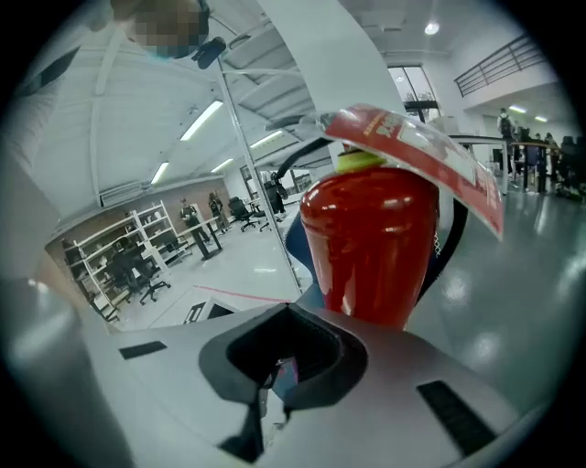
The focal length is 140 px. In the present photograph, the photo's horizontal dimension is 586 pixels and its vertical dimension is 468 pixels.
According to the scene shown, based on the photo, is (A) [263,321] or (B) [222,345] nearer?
(B) [222,345]

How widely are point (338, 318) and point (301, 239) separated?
390 millimetres

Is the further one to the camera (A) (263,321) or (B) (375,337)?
(A) (263,321)

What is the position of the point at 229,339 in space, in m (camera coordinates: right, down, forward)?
(-0.031, 0.053, 0.058)

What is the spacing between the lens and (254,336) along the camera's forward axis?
69 mm

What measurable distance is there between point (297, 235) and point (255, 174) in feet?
1.638

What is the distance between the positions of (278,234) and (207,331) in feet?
2.728

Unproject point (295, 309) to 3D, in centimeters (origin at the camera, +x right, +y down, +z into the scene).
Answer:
(0.4, 5.3, 9.4)

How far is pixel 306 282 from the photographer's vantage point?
1020 mm

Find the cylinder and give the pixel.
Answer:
[372,246]

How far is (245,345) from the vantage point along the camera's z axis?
6.3 centimetres

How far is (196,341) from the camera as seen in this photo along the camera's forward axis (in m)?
0.053

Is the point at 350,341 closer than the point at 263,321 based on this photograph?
Yes

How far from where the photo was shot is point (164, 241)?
12.812ft

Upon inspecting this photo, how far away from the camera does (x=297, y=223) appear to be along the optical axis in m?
0.466

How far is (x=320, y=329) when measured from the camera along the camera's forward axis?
0.232 ft

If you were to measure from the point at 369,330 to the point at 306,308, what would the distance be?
46 millimetres

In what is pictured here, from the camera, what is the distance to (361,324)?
0.233 feet
